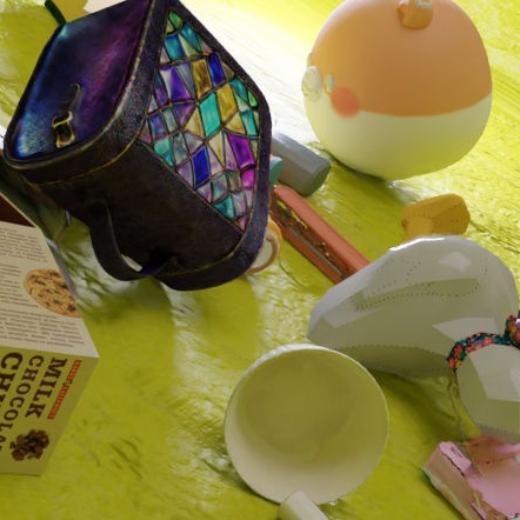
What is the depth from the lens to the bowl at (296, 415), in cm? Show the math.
Edge pixels: (224, 424), (389, 424)
True size across the line of sight ~ 11.8 cm
Apparent size = 389 - 224 = 165 px
Focal length ~ 1080 px
Distance from the camera = focal length * true size / apparent size = 1080 * 11.8 / 165 = 77.2 cm
